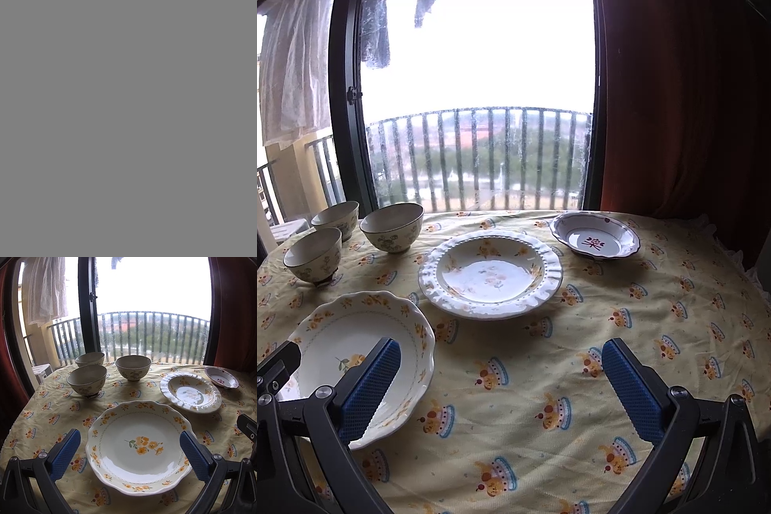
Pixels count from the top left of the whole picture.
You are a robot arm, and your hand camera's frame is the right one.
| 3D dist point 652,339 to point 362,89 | 95 cm |
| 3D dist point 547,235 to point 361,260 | 38 cm |
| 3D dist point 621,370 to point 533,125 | 71 cm |
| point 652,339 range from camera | 28 cm |
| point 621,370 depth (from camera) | 9 cm |
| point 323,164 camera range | 184 cm |
